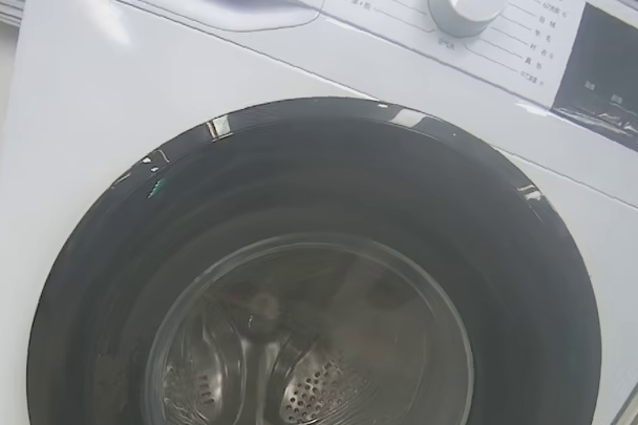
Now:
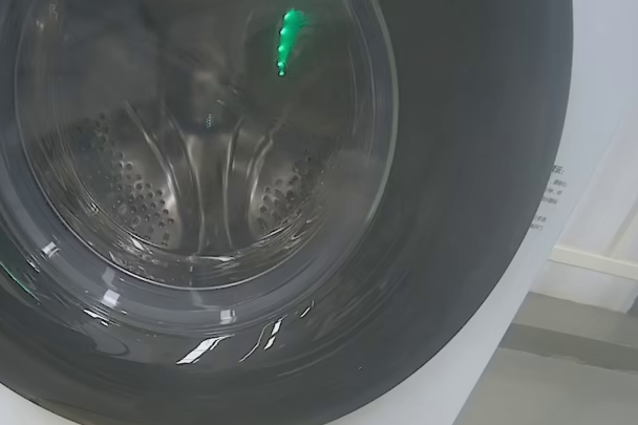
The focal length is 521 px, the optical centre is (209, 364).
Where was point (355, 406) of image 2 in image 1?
out of view
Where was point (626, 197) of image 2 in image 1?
hidden
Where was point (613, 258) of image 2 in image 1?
out of view
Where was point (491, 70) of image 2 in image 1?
[546, 379]
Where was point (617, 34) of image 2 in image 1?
[619, 354]
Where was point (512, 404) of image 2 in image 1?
out of view
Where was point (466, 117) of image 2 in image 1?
[524, 403]
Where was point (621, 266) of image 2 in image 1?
out of view
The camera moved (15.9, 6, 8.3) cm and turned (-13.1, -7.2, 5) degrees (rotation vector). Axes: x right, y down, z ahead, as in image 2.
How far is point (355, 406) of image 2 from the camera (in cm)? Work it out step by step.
Match in image 1: out of view, so can't triangulate
Estimated depth ≈ 41.3 cm
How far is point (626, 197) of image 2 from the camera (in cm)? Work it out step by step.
Match in image 1: hidden, so can't triangulate
Estimated depth ≈ 116.4 cm
